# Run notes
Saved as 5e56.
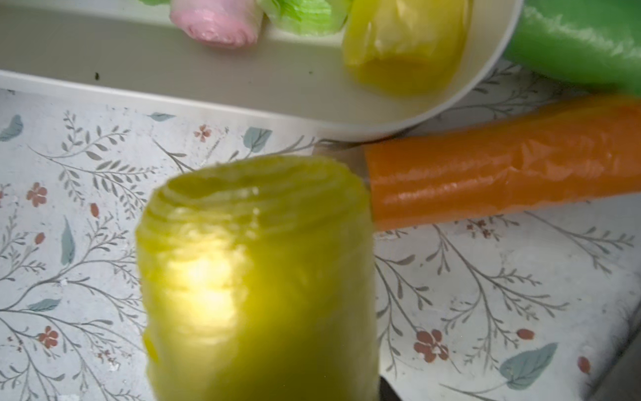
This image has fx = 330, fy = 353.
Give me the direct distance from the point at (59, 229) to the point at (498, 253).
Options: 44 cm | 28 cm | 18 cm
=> 28 cm
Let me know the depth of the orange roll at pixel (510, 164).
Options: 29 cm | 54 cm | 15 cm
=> 15 cm
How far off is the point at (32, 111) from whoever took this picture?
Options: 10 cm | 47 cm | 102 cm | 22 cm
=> 22 cm
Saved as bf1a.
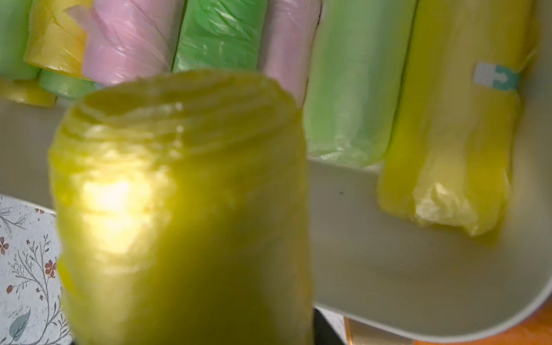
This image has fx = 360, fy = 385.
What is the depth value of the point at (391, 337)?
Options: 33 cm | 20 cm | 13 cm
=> 20 cm
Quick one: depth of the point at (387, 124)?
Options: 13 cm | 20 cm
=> 20 cm
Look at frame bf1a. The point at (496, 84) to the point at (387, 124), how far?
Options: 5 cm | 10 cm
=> 5 cm
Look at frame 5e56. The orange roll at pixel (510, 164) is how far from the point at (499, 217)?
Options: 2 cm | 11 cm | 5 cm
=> 5 cm
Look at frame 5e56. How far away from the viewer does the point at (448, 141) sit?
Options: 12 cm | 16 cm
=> 16 cm
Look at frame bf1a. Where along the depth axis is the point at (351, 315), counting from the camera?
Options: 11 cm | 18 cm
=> 18 cm
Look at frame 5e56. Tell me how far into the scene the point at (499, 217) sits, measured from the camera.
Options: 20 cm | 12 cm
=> 20 cm
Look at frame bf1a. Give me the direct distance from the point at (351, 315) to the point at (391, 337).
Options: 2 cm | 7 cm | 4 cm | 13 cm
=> 4 cm
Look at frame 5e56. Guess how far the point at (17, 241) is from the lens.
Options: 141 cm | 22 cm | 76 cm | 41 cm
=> 22 cm
